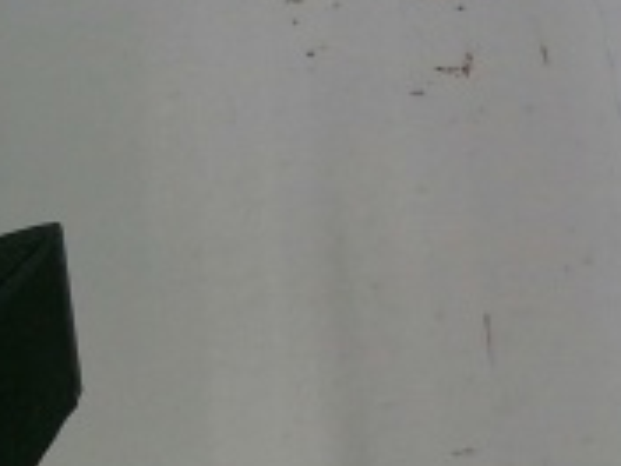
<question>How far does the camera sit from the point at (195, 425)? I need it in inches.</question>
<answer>10.1 inches.</answer>
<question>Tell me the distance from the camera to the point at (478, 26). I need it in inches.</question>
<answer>11.1 inches.</answer>
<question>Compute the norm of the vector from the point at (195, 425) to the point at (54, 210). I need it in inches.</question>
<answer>3.4 inches.</answer>
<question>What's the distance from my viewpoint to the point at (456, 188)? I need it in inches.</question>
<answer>10.7 inches.</answer>
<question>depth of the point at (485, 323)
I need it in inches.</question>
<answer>10.4 inches.</answer>
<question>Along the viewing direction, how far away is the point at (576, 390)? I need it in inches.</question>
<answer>10.3 inches.</answer>
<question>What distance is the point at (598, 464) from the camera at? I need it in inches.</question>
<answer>10.2 inches.</answer>
